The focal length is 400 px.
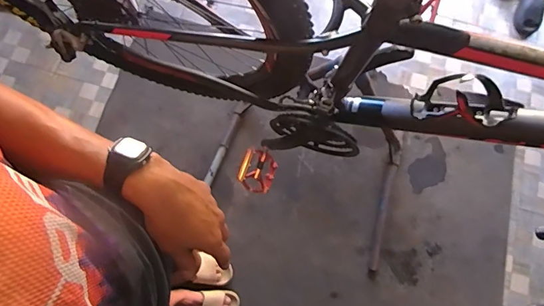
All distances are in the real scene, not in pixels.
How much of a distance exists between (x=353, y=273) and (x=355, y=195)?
298mm

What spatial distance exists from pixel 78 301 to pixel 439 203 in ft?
5.216

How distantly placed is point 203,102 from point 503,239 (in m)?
1.331

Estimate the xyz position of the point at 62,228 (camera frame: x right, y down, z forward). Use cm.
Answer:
(-16.6, 6.0, 31.9)

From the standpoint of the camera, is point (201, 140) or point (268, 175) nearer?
point (268, 175)

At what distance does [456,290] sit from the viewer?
1572 millimetres

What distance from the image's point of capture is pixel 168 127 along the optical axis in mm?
1692

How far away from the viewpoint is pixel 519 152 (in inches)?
67.91

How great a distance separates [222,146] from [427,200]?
871mm

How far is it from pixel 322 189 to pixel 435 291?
0.589m

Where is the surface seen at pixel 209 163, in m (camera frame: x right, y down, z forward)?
(-0.259, 0.043, 1.679)

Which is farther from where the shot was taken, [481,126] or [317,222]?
[317,222]

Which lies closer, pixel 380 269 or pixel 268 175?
pixel 268 175

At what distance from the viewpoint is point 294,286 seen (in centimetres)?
153.2

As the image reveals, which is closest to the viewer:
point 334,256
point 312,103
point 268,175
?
point 312,103

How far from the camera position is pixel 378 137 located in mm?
1710

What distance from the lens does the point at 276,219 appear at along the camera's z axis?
5.142ft

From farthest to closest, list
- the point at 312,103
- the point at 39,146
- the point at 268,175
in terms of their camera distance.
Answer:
the point at 268,175 > the point at 312,103 > the point at 39,146

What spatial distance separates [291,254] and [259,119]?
21.96 inches

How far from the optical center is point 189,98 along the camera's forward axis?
65.38 inches

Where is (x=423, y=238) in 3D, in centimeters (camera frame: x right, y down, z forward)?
(61.5, 34.6, 163.2)

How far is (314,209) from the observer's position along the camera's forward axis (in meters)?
1.575

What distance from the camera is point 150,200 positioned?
401mm
